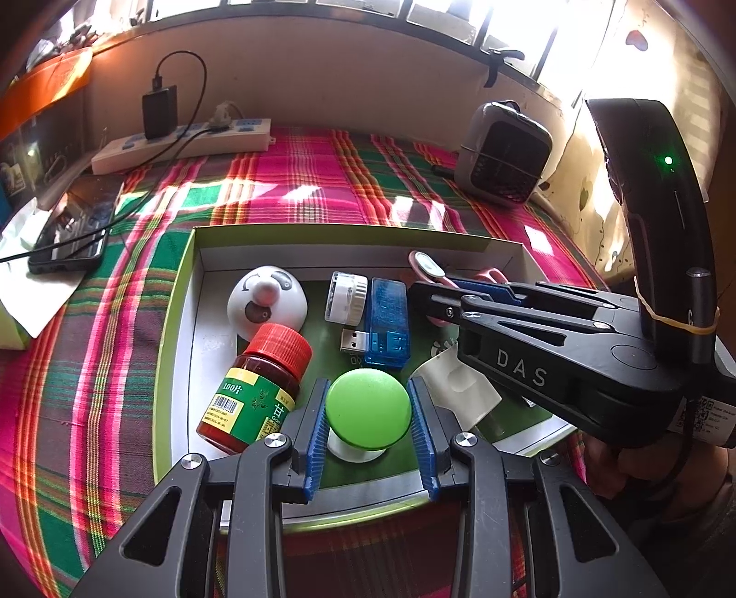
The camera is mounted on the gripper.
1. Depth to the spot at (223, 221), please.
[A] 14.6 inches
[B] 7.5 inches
B
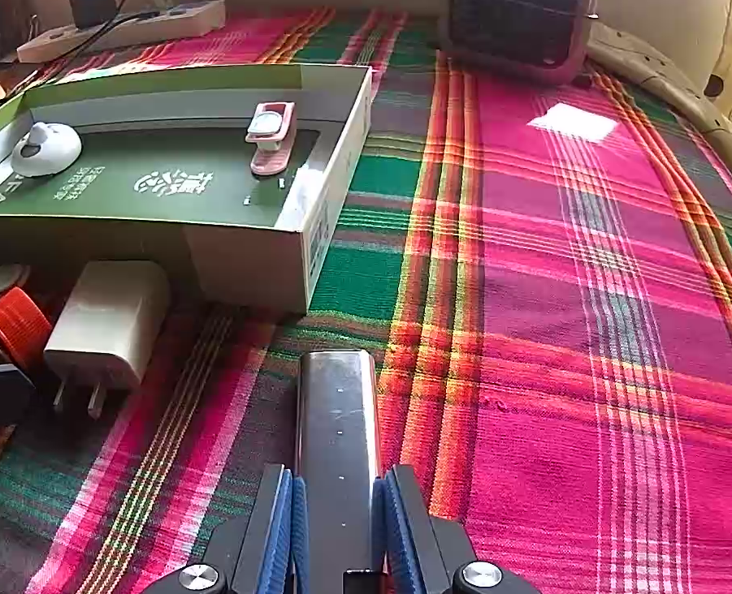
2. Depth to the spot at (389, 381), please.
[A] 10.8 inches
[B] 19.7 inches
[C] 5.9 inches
C
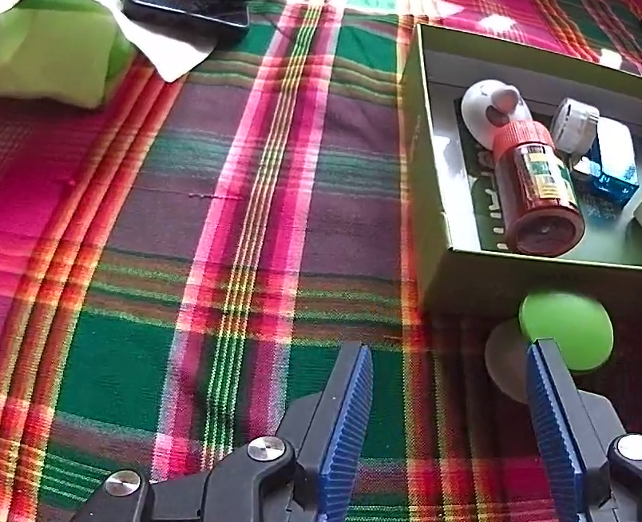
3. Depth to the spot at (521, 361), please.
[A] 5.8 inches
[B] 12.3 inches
A
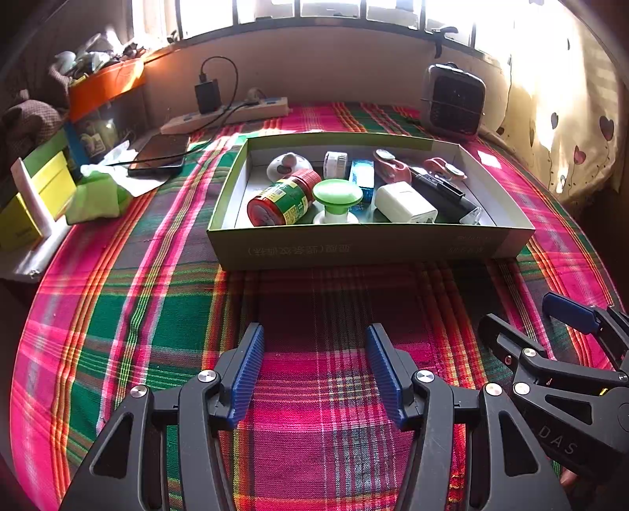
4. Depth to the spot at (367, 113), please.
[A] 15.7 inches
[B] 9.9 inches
A
